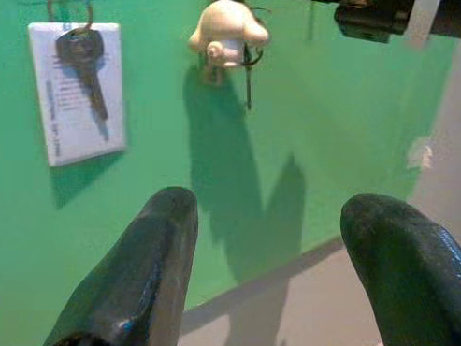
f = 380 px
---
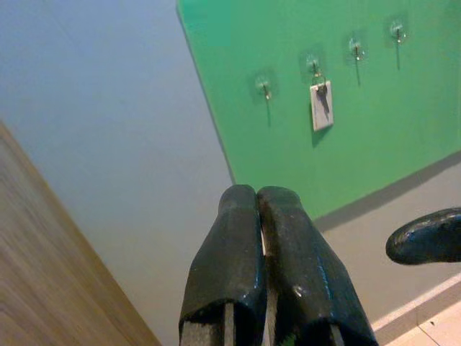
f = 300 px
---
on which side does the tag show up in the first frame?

Left

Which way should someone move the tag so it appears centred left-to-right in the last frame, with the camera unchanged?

Left

